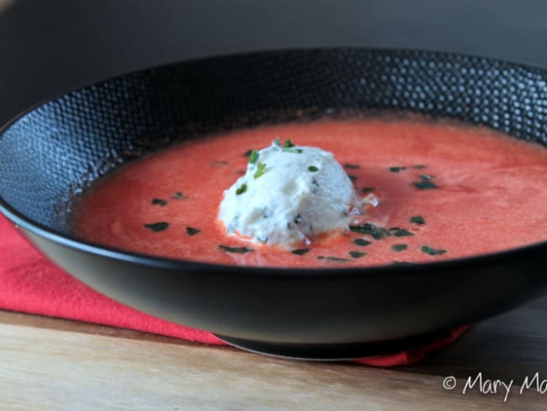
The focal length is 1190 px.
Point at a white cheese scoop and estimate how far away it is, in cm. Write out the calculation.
Position in the image: (288, 196)
Edge pixels: (219, 213), (350, 183)
Size in the image = sqrt((350 - 219)^2 + (213 - 183)^2) = 134 px
Real size: about 4.7 cm
Depth = focal length * real size / size in the image = 1190 * 4.7 / 134 = 41.7 cm
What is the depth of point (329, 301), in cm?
32.0
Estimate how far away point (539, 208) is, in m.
0.43
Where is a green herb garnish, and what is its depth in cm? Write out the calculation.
Position in the image: (236, 249)
Edge pixels: (219, 248), (253, 250)
Size in the image = sqrt((253 - 219)^2 + (250 - 248)^2) = 34 px
Real size: about 1.2 cm
Depth = focal length * real size / size in the image = 1190 * 1.2 / 34 = 42.0 cm
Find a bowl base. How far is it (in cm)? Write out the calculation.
Position in the image: (333, 348)
Edge pixels: (219, 338), (448, 333)
Size in the image = sqrt((448 - 219)^2 + (338 - 333)^2) = 229 px
Real size: about 7.2 cm
Depth = focal length * real size / size in the image = 1190 * 7.2 / 229 = 37.4 cm
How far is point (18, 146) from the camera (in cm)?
43.8
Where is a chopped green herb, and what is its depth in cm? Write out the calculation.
Position in the image: (371, 231)
Edge pixels: (349, 226), (390, 234)
Size in the image = sqrt((390 - 349)^2 + (234 - 226)^2) = 42 px
Real size: about 1.5 cm
Depth = focal length * real size / size in the image = 1190 * 1.5 / 42 = 42.5 cm
